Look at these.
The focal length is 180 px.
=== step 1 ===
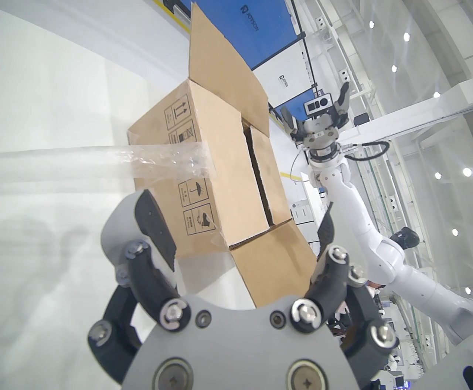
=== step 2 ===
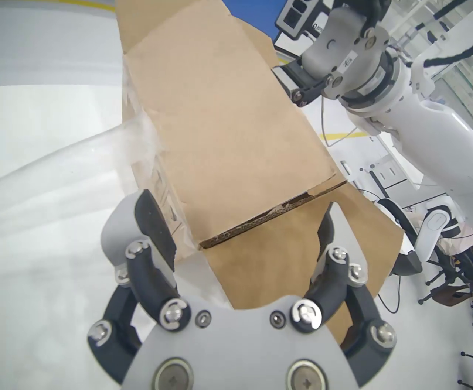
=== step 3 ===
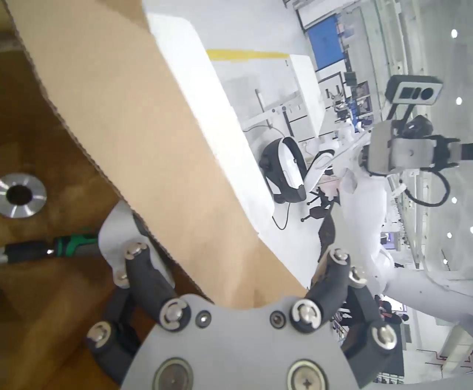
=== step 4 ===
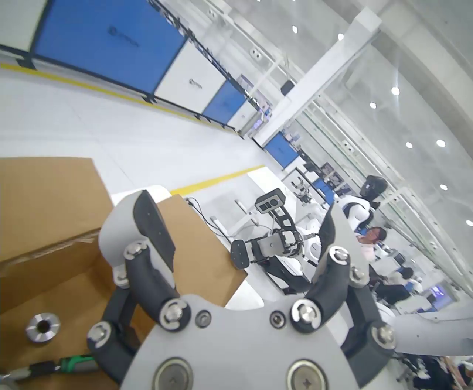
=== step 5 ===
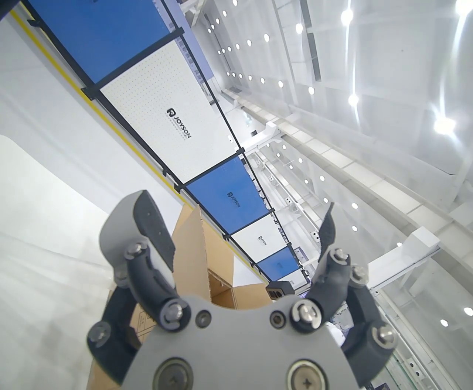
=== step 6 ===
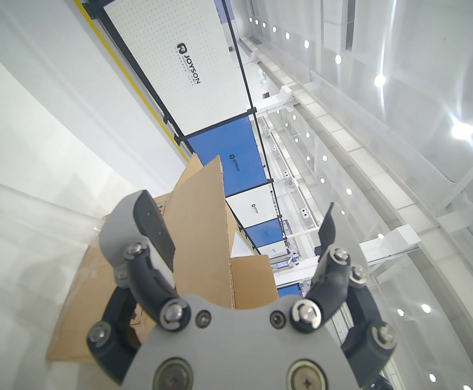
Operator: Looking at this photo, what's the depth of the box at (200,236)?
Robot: 20 cm
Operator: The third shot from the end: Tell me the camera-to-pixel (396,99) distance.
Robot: 442 cm
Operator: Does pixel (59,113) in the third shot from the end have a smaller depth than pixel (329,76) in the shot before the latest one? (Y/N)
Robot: Y
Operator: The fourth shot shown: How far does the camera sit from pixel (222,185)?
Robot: 259 cm
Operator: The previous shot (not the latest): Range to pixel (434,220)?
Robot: 372 cm
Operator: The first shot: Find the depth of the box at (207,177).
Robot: 21 cm
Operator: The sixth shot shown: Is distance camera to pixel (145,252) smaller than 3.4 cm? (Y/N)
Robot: N
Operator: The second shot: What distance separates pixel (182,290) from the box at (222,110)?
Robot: 25 cm
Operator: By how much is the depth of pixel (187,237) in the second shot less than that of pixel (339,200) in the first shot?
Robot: 28 cm
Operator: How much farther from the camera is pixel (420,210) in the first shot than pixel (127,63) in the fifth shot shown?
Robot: 320 cm
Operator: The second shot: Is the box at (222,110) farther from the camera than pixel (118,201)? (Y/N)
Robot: N
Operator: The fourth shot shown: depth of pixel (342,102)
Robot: 564 cm
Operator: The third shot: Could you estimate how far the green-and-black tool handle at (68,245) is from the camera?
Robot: 17 cm
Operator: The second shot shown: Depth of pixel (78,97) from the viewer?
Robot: 30 cm
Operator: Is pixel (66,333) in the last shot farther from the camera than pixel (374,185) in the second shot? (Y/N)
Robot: N
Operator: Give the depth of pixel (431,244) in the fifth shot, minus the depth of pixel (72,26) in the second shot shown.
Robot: 236 cm
